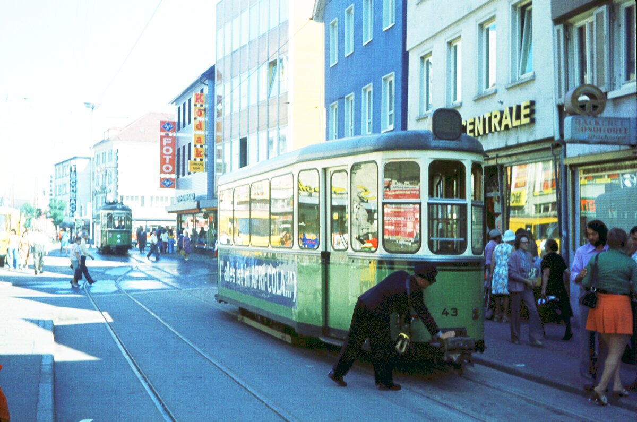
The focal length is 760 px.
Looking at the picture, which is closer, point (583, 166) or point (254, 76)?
point (583, 166)

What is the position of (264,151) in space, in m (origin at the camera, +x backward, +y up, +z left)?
(-38.69, 3.02, 2.77)

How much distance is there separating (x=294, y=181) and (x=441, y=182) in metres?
2.53

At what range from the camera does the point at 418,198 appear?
8.90m

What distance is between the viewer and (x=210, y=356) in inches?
399

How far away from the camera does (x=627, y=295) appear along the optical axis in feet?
24.4

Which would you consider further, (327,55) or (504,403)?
(327,55)

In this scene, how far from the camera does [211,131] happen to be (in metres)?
46.8

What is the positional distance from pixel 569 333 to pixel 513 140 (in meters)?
5.36

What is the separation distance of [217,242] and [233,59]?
96.3 feet

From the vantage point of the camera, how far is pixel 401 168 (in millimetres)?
9078

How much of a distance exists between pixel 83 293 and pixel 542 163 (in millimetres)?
12339

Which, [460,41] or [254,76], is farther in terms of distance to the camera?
[254,76]

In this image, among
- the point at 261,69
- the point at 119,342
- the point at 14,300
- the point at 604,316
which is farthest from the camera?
the point at 261,69

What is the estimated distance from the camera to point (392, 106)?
2314cm

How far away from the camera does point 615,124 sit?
11695 mm

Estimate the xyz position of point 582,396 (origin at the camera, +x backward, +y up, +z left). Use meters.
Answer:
(-7.98, -1.94, -2.77)

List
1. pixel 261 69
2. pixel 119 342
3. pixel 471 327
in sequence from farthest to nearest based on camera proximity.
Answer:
pixel 261 69, pixel 119 342, pixel 471 327

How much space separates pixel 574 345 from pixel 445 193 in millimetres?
4059

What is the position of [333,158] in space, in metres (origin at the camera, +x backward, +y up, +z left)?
(-9.89, 0.68, -0.20)

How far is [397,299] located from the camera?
7.93m

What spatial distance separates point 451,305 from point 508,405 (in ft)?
5.25

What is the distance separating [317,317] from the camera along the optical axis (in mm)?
10070
